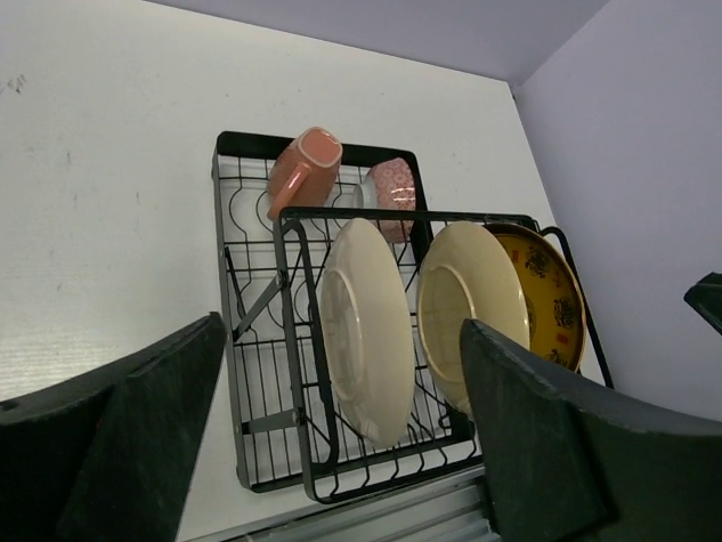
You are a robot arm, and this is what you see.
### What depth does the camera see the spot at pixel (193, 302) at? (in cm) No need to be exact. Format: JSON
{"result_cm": 52}

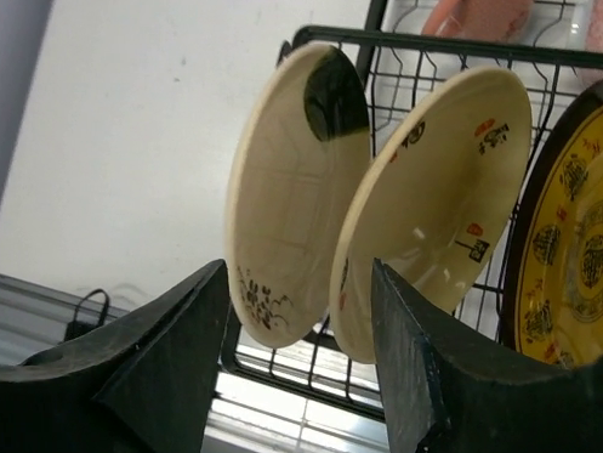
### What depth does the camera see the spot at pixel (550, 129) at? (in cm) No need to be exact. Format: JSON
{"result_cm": 44}

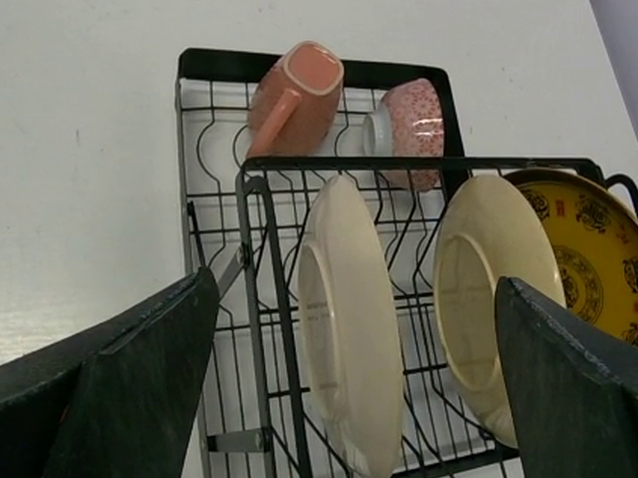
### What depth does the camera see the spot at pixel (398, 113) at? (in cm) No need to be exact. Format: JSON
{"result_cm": 56}

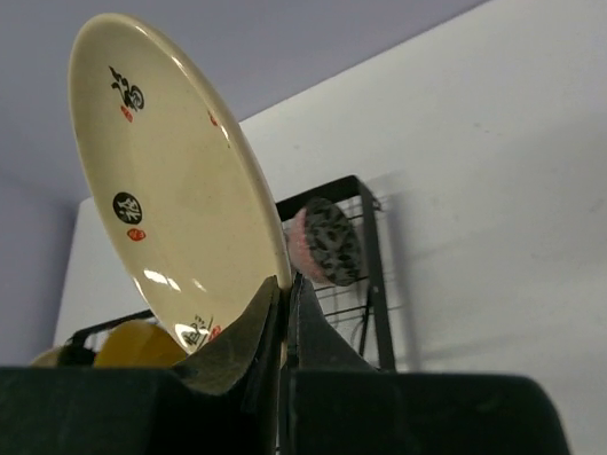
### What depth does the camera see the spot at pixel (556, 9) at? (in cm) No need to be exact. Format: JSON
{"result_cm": 60}

